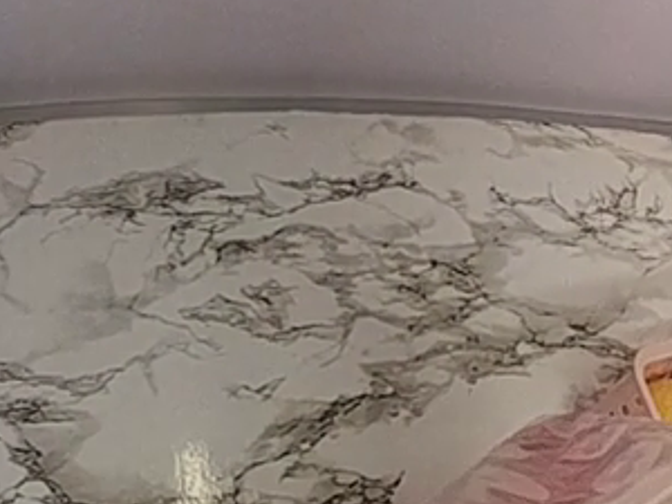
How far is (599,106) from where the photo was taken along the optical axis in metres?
0.660

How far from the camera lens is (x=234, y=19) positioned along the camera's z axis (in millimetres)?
504

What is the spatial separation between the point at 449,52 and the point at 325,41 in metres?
0.100

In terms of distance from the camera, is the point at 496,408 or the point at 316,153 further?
the point at 316,153

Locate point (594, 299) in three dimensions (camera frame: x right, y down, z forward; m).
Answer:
(0.193, 0.032, 0.542)

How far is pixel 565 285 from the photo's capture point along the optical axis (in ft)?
1.772

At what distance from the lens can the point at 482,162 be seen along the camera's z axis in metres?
0.583

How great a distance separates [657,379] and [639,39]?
0.986ft

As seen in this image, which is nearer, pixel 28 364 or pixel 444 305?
pixel 28 364

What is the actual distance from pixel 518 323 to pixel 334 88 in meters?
0.229

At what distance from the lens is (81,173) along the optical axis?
486mm

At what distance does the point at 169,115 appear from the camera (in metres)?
0.531

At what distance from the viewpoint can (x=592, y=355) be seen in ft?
1.687

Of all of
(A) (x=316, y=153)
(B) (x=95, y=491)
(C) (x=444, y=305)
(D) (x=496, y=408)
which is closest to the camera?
(B) (x=95, y=491)

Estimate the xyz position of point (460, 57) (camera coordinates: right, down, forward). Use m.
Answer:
(0.096, -0.155, 0.580)

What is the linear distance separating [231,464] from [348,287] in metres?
0.142

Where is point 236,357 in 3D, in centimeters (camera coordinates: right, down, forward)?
(-5.9, 6.2, 44.5)

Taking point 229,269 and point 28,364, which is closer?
point 28,364

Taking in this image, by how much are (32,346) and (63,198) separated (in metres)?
0.106

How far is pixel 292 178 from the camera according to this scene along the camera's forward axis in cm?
52.6

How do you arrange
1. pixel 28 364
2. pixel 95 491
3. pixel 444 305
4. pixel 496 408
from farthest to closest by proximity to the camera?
pixel 444 305
pixel 496 408
pixel 28 364
pixel 95 491

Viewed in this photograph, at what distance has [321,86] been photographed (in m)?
0.578

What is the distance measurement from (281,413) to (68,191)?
0.662 ft
